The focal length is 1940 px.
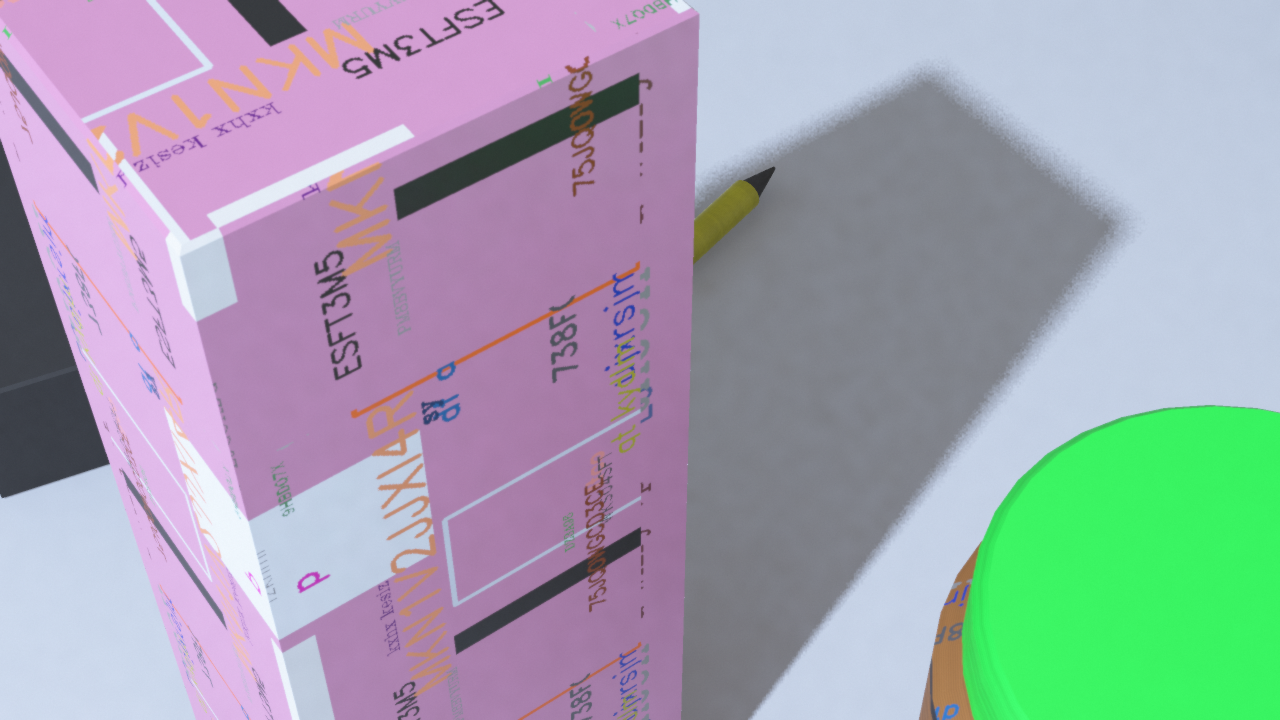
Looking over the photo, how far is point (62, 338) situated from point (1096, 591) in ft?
0.90

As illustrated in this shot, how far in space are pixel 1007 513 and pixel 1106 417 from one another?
21.8cm

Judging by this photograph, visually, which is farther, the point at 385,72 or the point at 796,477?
the point at 796,477

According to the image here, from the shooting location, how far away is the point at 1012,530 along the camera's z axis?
0.27 m

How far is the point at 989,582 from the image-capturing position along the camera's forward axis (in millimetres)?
265

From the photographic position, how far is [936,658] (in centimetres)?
28.0

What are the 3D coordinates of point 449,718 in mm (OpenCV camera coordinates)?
(-32, 60, 325)

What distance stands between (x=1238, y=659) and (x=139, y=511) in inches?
7.31

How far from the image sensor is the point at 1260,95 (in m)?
0.56

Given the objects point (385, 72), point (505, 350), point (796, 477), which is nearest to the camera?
point (385, 72)

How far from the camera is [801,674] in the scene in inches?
17.00

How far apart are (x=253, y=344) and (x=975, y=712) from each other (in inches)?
4.30

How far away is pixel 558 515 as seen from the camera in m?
0.30

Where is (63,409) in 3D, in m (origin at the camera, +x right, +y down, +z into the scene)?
(-0.134, 0.012, 0.451)

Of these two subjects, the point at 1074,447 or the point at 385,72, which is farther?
the point at 1074,447

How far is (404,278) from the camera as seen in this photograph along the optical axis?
24.7cm

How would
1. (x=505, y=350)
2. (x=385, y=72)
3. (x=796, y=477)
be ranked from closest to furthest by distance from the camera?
(x=385, y=72) → (x=505, y=350) → (x=796, y=477)

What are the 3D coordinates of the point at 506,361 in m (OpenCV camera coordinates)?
(-0.019, 0.000, 0.271)

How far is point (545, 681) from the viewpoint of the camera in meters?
0.34

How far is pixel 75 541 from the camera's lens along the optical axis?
456mm

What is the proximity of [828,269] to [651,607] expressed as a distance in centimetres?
19.0

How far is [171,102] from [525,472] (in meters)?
0.08
